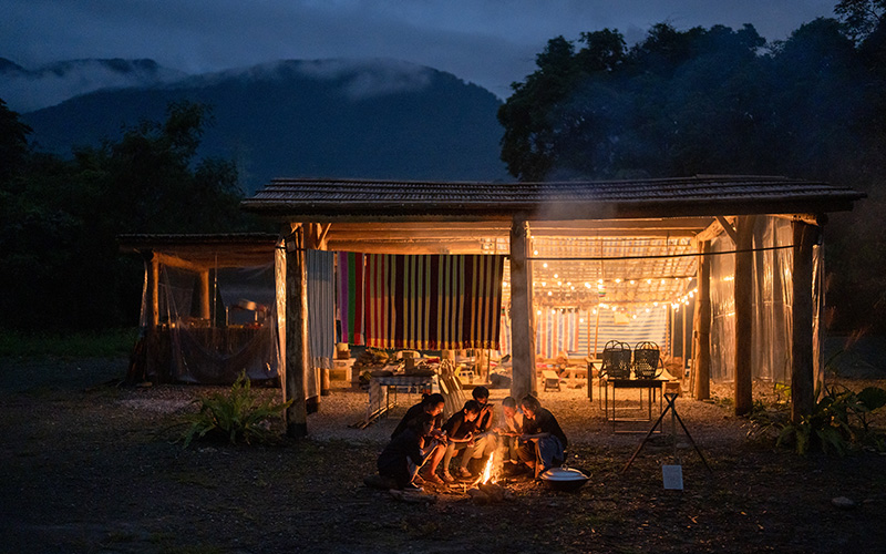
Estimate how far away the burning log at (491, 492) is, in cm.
689.8
